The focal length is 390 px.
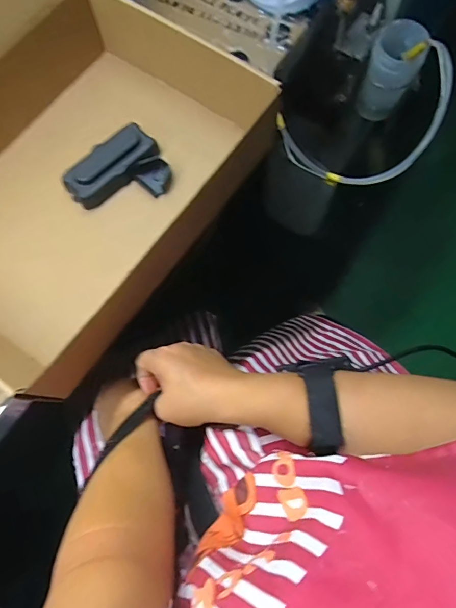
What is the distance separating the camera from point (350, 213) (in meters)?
1.127

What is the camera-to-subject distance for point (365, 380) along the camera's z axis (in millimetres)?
293

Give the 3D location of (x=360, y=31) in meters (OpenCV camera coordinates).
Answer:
(0.196, -0.402, 0.582)

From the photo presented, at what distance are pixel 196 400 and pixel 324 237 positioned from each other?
0.945 metres

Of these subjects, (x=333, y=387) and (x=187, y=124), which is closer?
(x=333, y=387)

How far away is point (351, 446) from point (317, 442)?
0.078 ft

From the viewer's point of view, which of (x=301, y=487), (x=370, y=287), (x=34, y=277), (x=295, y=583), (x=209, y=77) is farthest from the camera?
(x=370, y=287)

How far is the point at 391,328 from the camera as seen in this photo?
2.909 ft

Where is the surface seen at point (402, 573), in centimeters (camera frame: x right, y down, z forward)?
(6.8, 10.5, 15.4)

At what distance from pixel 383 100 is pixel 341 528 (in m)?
0.652

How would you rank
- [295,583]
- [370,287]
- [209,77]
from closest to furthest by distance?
1. [295,583]
2. [209,77]
3. [370,287]

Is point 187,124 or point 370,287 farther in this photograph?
point 370,287

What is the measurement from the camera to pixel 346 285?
1.197 metres

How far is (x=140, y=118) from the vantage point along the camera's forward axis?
46.2 centimetres

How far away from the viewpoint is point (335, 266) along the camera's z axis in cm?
119.0

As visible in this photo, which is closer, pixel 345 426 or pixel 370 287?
pixel 345 426

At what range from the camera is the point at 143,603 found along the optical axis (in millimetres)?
210

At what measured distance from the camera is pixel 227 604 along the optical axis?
7.46 inches

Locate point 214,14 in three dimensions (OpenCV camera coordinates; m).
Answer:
(-0.017, -0.382, 0.519)

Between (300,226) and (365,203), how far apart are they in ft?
0.636

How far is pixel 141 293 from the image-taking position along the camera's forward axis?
14.70 inches

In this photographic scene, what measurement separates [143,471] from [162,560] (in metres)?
0.064

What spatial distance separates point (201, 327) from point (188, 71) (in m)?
0.342
